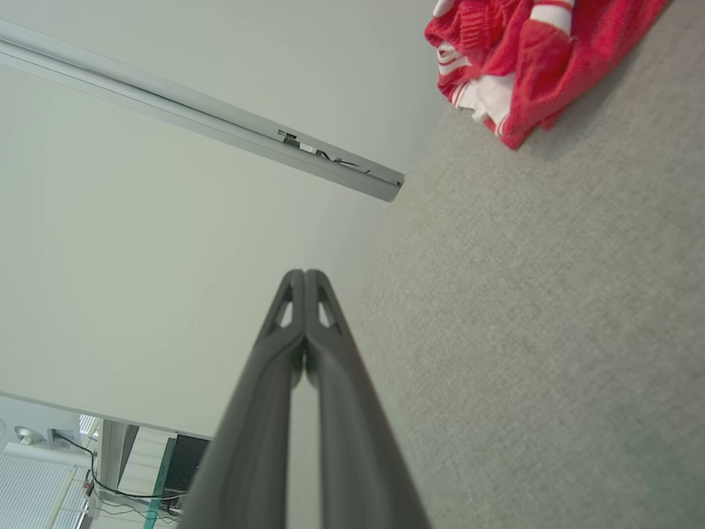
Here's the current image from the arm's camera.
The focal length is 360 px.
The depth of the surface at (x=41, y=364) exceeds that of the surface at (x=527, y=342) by 71.5 centimeters.
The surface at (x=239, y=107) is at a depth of 61.6 centimeters.
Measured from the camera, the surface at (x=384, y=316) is 34.2 centimeters away.
